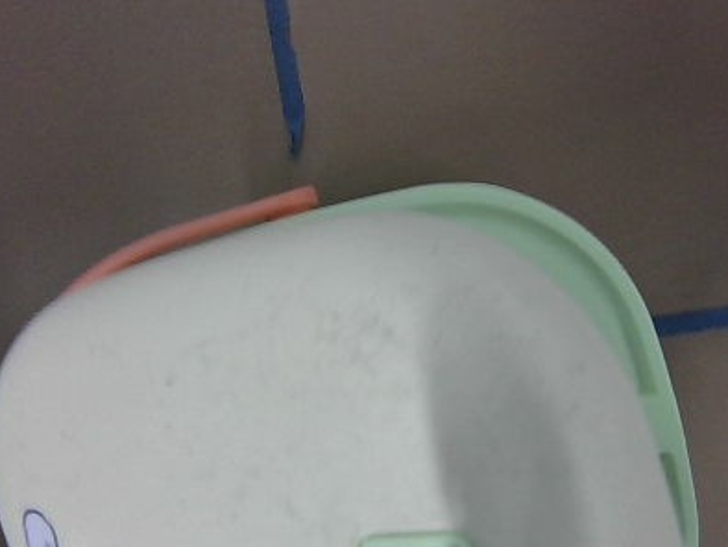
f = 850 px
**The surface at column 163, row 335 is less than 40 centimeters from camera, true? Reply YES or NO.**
YES

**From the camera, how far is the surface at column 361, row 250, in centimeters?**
18.8 centimeters

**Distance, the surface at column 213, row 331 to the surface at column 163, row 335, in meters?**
0.016 meters

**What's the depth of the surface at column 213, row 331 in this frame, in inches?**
8.0 inches

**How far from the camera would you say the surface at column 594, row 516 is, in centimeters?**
16.9 centimeters

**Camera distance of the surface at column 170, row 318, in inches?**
8.3 inches

